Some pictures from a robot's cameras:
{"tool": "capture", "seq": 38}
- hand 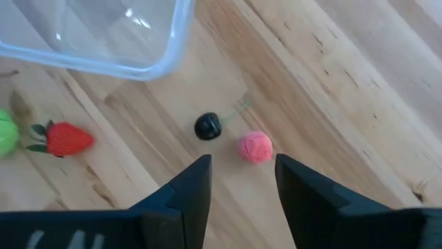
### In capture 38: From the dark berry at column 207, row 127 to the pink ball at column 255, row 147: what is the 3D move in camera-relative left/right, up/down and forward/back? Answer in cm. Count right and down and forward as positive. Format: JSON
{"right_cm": 4.2, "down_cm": 1.7, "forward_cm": -0.5}

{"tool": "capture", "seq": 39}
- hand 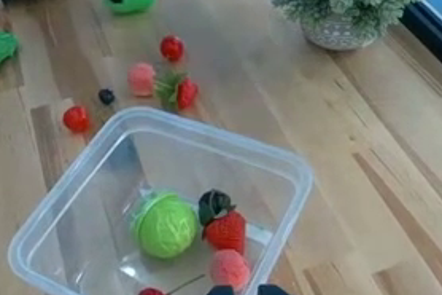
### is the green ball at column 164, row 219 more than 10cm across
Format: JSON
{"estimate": false}

